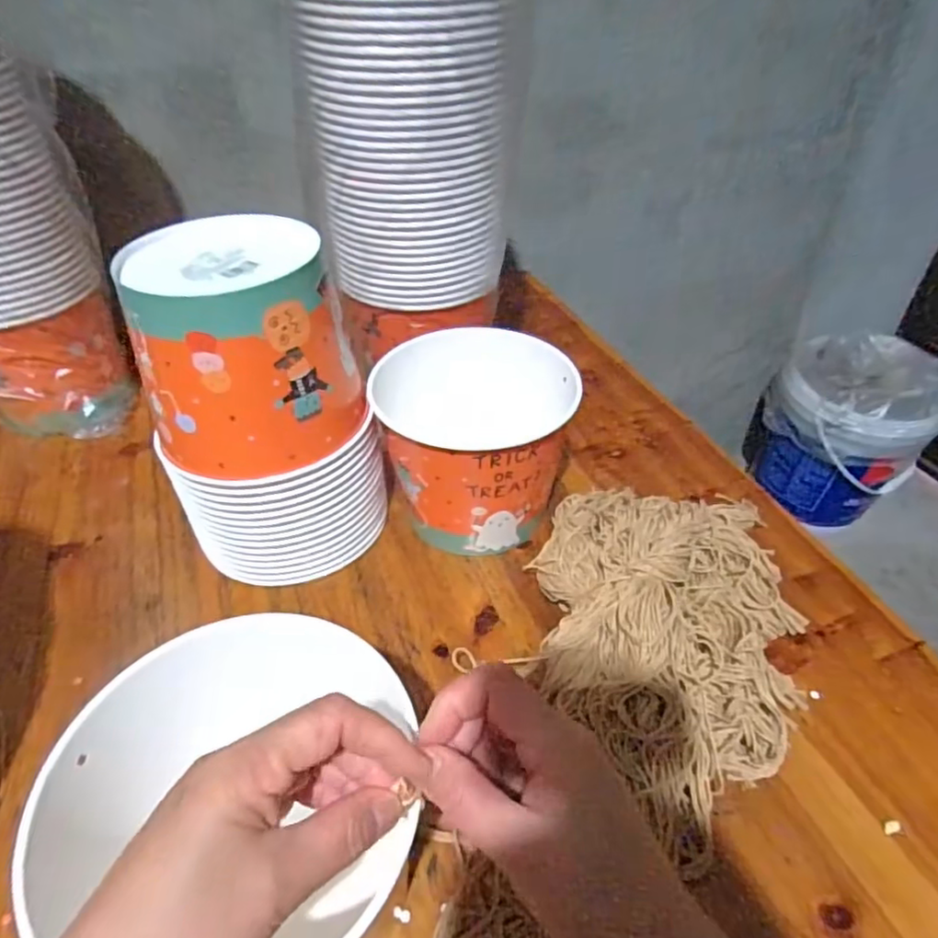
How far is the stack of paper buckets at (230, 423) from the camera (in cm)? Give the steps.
Endpoints: (199, 217), (308, 581)
Physical span: about 29.4 cm
Span in the image = sqrt((308 - 199)^2 + (581 - 217)^2) = 380 px
Focal length: about 620 px
Depth = focal length * physical span / span in the image = 620 * 29.4 / 380 = 48.0 cm
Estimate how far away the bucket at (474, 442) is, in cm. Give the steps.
Endpoints: (474, 327), (474, 555)
Physical span: about 19.3 cm
Span in the image = 555 - 327 = 228 px
Depth = focal length * physical span / span in the image = 620 * 19.3 / 228 = 52.5 cm
